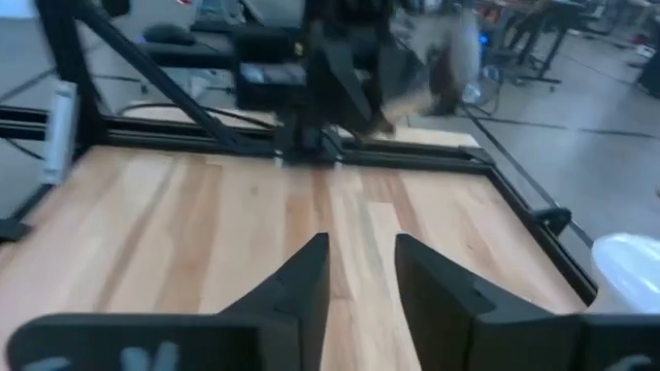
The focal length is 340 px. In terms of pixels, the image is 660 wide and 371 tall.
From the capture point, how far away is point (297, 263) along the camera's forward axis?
0.266 feet

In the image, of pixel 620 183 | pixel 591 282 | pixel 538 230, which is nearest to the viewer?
pixel 591 282

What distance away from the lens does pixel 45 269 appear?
1.185ft

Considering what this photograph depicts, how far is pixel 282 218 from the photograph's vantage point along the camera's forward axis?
0.482 metres

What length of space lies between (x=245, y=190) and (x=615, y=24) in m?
5.891

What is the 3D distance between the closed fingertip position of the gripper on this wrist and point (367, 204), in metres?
0.431

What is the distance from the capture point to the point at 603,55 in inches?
179.62

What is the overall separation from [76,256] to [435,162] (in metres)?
0.577

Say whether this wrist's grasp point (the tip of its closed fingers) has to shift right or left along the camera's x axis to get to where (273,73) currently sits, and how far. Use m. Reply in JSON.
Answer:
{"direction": "left", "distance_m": 0.052}

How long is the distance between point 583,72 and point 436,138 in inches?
223.44

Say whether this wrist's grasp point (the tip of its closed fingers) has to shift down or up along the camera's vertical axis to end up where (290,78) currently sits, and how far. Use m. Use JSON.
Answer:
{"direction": "up", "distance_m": 0.097}

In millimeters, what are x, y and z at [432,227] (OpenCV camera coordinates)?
(158, 62, 518)

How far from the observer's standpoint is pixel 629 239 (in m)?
0.279

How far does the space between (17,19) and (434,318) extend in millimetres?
4583

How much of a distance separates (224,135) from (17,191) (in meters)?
0.284

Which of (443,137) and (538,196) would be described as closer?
(443,137)

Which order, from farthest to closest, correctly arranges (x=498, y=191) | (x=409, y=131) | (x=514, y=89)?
(x=514, y=89) → (x=409, y=131) → (x=498, y=191)

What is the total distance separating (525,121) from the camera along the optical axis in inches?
128.69

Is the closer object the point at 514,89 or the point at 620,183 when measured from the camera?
the point at 620,183

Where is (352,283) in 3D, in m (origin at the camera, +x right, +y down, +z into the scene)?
(0.026, 0.119, 0.410)

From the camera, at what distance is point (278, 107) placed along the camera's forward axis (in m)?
0.262

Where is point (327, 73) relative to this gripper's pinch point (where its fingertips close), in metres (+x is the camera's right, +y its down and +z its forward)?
(-0.013, -0.092, 0.106)

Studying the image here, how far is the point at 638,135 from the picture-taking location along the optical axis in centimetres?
345.1

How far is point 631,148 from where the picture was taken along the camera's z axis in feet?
10.301

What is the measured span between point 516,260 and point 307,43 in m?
0.435

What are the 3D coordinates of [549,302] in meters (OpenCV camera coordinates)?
(0.286, 0.151, 0.434)

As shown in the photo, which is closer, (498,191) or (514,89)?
(498,191)
